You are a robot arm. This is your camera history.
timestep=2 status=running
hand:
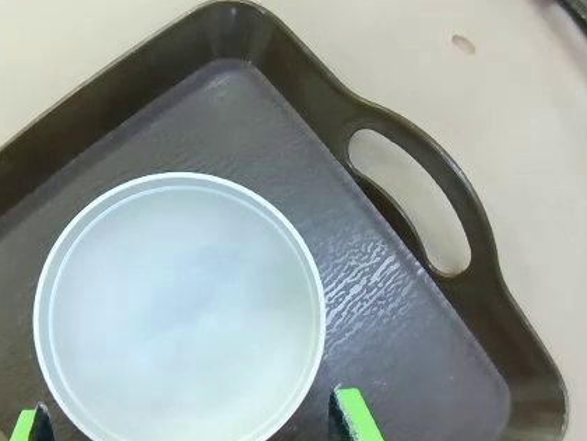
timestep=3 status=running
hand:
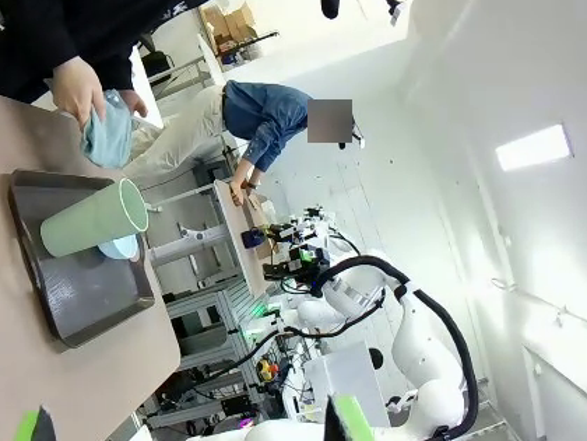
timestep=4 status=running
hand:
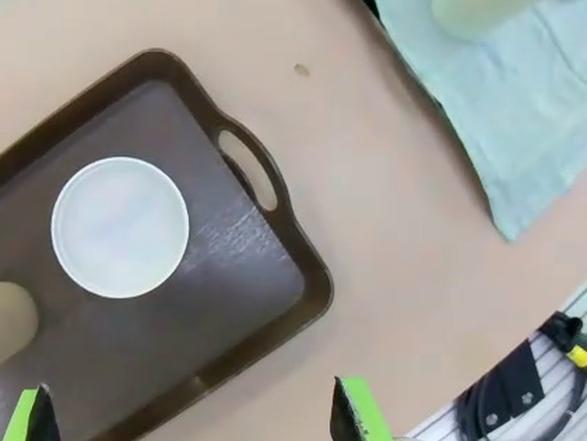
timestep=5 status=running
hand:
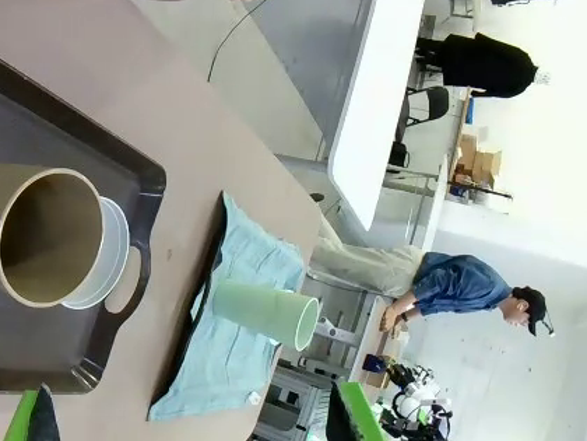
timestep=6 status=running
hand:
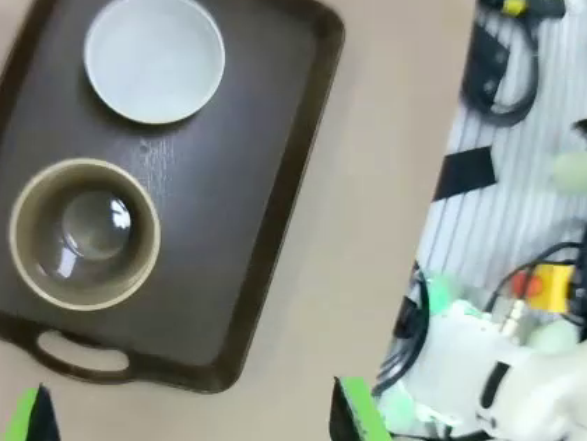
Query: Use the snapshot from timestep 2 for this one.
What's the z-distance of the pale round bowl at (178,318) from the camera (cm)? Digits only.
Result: 22.7
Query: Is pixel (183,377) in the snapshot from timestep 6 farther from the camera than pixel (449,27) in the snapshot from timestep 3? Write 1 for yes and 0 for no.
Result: 0
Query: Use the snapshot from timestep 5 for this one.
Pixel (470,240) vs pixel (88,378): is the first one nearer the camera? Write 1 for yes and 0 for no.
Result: 0
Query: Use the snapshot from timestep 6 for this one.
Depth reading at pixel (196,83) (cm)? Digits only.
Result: 42.4
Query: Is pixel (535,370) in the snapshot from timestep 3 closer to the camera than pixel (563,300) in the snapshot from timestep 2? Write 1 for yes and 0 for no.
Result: 0
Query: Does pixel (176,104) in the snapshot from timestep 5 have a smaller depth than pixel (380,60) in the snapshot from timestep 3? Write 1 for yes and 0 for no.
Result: 1
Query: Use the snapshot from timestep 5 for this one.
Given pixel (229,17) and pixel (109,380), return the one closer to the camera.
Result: pixel (109,380)
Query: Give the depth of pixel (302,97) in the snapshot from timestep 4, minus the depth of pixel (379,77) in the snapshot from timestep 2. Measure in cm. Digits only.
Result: 20.0
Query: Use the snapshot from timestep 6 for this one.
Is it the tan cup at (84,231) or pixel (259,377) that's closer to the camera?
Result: tan cup at (84,231)
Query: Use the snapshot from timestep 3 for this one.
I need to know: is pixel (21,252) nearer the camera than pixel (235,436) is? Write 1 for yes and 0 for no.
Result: 1
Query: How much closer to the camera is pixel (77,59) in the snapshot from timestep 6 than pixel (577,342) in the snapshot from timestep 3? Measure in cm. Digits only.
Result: 290.9
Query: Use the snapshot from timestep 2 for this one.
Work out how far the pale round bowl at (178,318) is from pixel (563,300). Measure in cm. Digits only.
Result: 20.9
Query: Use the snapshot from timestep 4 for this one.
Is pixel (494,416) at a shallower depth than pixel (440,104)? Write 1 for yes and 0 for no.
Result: 0
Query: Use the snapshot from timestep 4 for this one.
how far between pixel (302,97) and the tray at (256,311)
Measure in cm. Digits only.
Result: 20.5
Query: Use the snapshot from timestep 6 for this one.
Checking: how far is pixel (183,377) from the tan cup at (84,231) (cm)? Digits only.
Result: 16.2
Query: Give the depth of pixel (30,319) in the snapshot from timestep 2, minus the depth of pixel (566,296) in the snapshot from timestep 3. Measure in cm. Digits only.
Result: -317.0
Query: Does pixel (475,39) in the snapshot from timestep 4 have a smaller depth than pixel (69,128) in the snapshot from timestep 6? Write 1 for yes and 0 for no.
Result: 0
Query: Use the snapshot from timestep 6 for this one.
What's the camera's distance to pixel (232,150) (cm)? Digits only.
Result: 46.8
